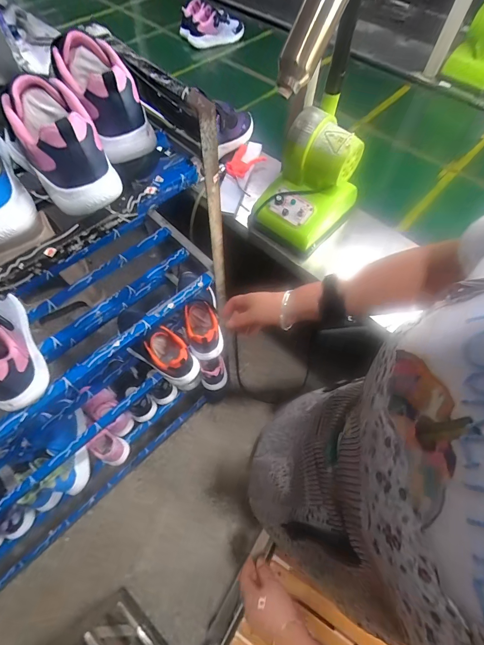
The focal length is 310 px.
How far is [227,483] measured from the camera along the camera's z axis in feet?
3.89

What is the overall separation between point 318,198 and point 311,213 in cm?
3.8

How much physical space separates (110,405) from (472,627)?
0.90m

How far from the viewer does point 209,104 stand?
35.1 centimetres

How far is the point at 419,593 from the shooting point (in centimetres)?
17.2

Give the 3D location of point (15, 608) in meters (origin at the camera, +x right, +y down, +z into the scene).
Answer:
(-0.723, 0.911, 1.003)

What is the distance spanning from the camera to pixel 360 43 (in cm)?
123.0

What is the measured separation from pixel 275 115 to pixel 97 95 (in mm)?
936

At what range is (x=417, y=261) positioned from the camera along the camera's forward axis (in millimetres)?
394

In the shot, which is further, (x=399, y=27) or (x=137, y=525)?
(x=399, y=27)

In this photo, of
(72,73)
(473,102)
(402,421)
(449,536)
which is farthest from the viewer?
(473,102)

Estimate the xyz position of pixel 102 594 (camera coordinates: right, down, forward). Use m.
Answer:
(-0.448, 0.877, 1.012)

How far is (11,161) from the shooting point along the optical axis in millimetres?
390

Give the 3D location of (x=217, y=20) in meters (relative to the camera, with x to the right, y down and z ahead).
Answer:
(-0.096, -1.178, 1.226)

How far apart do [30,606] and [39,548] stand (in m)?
0.20

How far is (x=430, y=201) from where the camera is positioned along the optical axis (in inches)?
39.43

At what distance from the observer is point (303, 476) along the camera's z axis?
1.521ft

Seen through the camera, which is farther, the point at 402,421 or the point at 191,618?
the point at 191,618

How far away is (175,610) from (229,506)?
335mm

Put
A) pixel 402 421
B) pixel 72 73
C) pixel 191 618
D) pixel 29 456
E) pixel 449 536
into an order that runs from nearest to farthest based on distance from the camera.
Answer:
pixel 449 536
pixel 402 421
pixel 72 73
pixel 29 456
pixel 191 618

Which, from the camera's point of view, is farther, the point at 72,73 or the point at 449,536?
the point at 72,73

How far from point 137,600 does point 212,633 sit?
0.870 feet

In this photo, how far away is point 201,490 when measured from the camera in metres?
1.16
